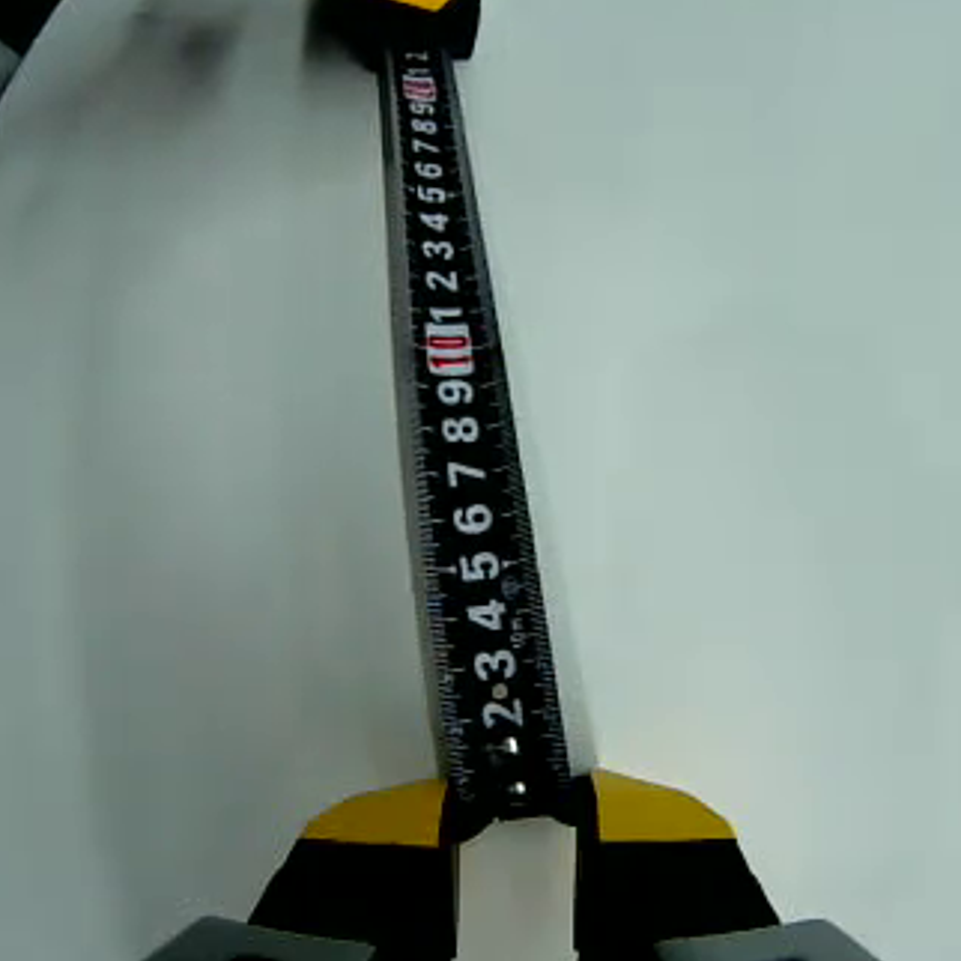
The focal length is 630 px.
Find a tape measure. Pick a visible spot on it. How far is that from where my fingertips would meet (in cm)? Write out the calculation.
Where the fingertips would meet: pixel (537, 753), depth ≈ 12.5 cm
Tape measure: pixel (481, 586), depth ≈ 11.6 cm
Ahead = object depth - fingertip depth = 11.6 - 12.5 = -0.9 cm
Right of the fingertips ≈ -1.1 cm
Down from the fingertips ≈ -3.9 cm
Distance = √(ahead² + right² + down²) = √((-0.9)² + (-1.1)² + (-3.9)²) = 4.2 cm
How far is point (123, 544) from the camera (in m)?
0.141
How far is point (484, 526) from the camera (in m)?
0.120
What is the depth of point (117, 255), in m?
0.167
